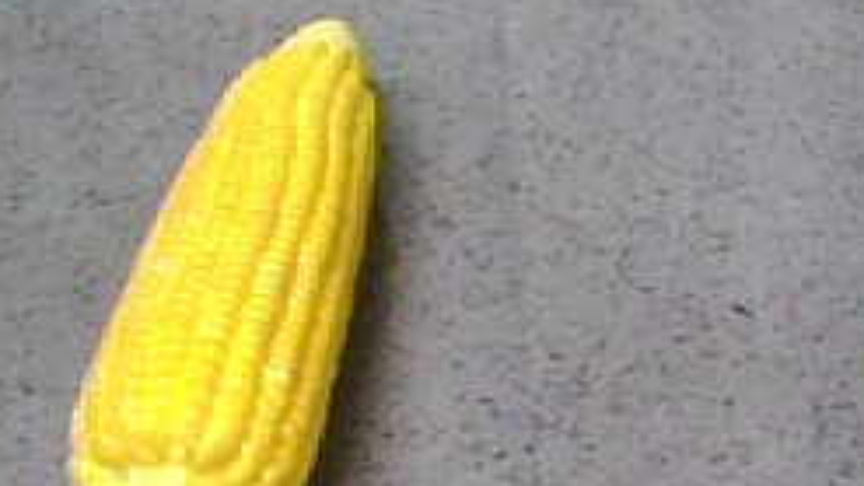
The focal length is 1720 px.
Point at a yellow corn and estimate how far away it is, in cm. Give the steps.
Pixel: (204, 396)
Edges: (142, 252), (345, 319)
Size in the image = sqrt((345 - 142)**2 + (319 - 252)**2) = 214 px
True size ~ 4.7 cm
Depth = focal length * true size / size in the image = 1720 * 4.7 / 214 = 37.8 cm
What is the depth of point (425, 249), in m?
0.461
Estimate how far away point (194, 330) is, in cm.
37.0
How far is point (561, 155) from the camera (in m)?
0.492
